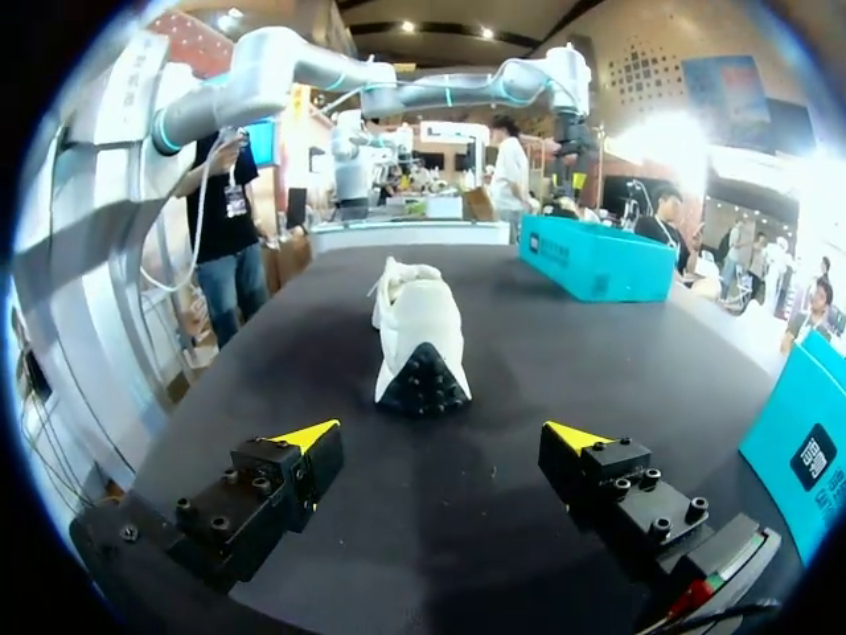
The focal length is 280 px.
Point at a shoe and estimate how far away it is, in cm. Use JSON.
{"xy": [419, 327], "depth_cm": 21.6}
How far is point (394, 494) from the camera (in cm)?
17.5
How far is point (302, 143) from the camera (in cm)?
370.0
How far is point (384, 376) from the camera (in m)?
0.264
